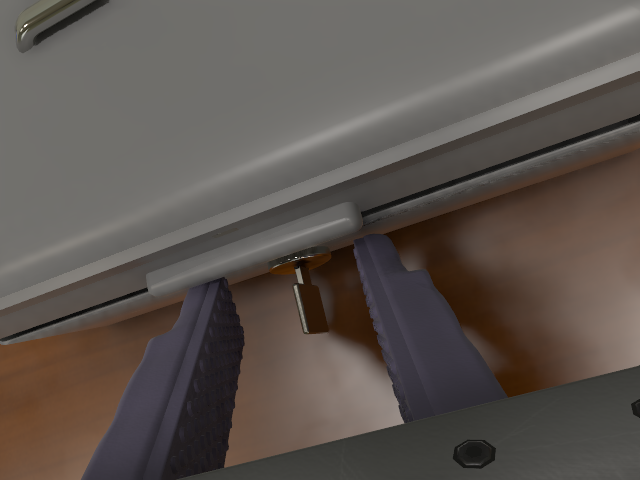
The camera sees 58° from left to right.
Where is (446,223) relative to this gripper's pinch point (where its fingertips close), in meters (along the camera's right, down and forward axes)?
(0.054, -0.022, 0.029)

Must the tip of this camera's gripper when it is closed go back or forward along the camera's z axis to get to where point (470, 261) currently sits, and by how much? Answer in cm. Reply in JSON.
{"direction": "forward", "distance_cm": 2.4}

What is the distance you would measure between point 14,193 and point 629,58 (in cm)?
16.9

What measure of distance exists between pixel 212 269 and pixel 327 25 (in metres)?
0.073

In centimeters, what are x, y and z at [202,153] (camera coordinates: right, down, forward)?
(-3.1, -2.3, 15.1)

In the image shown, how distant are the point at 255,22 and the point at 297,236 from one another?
5.7cm

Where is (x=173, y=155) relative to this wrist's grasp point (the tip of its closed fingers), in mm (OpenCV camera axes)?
(-32, -39, -30)

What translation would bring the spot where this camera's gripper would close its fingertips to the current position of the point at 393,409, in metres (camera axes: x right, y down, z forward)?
(0.034, 0.046, 0.028)

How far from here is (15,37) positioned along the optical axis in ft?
0.599

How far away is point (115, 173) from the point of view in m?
0.162

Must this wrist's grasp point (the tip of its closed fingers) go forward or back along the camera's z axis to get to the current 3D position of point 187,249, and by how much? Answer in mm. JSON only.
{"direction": "back", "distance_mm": 21}

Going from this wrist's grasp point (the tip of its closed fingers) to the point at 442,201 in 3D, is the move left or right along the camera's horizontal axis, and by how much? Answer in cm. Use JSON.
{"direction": "right", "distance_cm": 4.4}

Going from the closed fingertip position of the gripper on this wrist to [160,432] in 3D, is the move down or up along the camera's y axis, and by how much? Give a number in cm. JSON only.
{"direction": "down", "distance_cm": 1.9}

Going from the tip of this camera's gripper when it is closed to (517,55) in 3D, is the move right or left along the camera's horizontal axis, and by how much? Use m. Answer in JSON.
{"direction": "right", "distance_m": 0.049}

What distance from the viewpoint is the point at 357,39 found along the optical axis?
13.8cm

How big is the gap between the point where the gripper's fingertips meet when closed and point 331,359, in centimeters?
5.1

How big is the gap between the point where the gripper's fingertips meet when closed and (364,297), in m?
0.045

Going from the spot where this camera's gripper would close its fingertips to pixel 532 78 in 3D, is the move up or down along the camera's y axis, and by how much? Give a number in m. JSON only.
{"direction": "up", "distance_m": 0.050}

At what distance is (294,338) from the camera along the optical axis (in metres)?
0.232

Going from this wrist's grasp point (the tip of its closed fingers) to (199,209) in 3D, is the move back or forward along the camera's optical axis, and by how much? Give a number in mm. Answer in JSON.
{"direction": "back", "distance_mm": 33}
